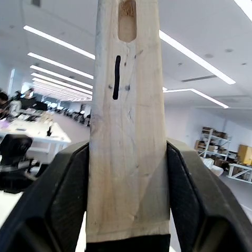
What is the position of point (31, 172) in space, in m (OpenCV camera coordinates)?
(-0.177, 0.089, 0.295)

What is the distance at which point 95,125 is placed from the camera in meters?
0.081

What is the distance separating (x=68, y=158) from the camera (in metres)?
0.065

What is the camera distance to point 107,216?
73mm

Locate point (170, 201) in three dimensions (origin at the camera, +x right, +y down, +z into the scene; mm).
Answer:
(21, 36, 74)

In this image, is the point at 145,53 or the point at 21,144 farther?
the point at 21,144

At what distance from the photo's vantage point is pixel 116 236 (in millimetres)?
69

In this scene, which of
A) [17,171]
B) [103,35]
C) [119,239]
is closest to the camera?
[119,239]

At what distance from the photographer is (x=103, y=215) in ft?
0.238

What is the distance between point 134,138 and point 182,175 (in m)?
0.028

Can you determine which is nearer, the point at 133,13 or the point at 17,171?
the point at 133,13

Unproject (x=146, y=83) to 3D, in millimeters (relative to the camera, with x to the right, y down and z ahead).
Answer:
(11, -23, 88)

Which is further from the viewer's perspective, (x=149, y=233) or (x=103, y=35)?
(x=103, y=35)

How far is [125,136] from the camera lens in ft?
0.265

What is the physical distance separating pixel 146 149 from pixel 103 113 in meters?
0.029

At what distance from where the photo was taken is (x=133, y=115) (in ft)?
0.277

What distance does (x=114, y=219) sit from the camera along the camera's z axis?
7.2 centimetres

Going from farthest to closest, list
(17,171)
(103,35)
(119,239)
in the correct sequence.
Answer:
1. (17,171)
2. (103,35)
3. (119,239)

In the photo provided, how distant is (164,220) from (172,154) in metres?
0.031

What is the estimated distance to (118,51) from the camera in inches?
3.55

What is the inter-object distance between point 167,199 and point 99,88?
65 mm

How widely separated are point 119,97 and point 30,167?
11.82 inches
